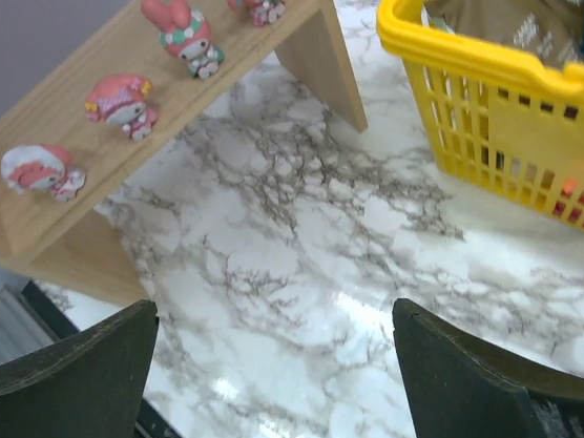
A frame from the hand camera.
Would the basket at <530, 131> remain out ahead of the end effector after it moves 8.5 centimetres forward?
yes
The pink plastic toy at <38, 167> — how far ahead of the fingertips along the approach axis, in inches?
In the gripper's forward direction, the gap from the tips to the pink plastic toy at <38, 167> measures 7.9 inches.
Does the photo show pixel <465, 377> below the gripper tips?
Yes.
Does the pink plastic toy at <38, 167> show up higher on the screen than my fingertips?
Yes.
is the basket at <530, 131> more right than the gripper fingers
yes
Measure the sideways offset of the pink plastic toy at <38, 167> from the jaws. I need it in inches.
I need to move sideways to line up with the pink plastic toy at <38, 167>, and the move is 8.1 inches left.
